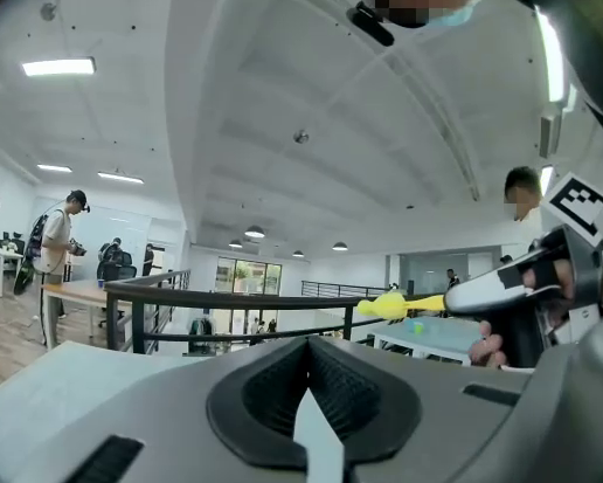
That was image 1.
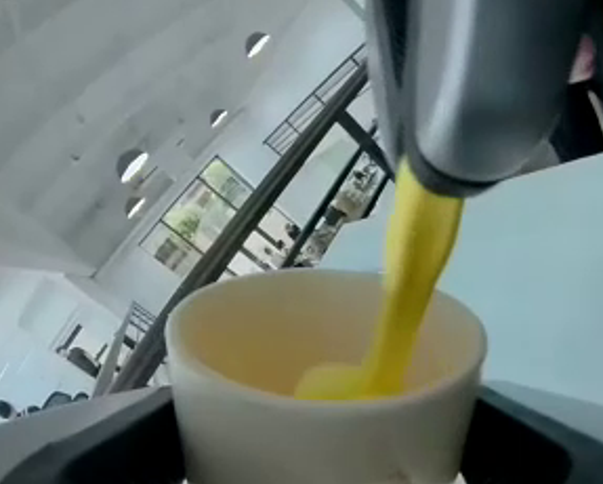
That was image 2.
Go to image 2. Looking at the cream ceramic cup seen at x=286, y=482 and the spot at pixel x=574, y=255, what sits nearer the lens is the cream ceramic cup seen at x=286, y=482.
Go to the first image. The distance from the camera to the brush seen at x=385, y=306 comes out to 0.18 m.
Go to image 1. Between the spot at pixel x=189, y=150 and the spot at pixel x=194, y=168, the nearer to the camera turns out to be the spot at pixel x=189, y=150.
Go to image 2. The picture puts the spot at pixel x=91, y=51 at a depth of 3.11 m.
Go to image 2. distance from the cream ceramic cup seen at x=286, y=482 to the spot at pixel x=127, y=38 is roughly 4.95 m
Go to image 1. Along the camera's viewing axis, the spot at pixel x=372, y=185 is 4.13 m out.
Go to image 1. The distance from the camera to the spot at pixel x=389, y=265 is 5.27 m.
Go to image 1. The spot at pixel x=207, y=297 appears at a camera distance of 0.79 m.
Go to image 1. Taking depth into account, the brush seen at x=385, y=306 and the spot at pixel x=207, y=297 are 0.86 m apart.
